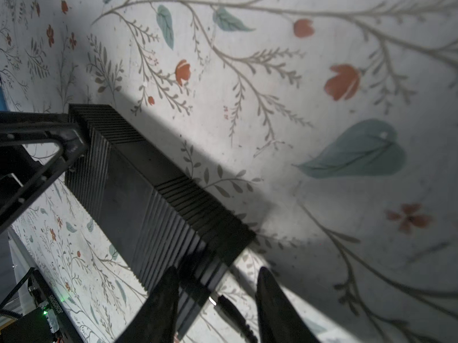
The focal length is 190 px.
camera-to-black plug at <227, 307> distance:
11 centimeters
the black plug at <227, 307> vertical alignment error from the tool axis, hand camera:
down: 3 centimeters
